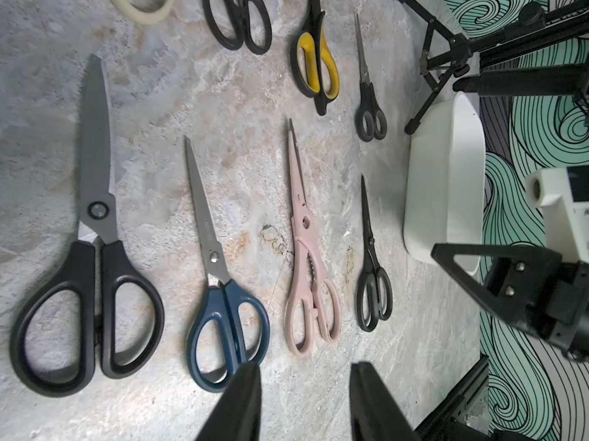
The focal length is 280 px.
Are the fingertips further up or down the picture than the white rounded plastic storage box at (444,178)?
down
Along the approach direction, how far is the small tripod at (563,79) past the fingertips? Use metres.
approximately 0.31 meters
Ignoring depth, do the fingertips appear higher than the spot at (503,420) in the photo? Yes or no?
yes
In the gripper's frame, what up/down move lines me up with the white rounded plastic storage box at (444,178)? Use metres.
down 0.04 meters
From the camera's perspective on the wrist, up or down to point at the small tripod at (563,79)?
up
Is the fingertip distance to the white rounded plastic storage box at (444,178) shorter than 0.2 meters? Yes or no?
no
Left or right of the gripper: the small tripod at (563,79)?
right
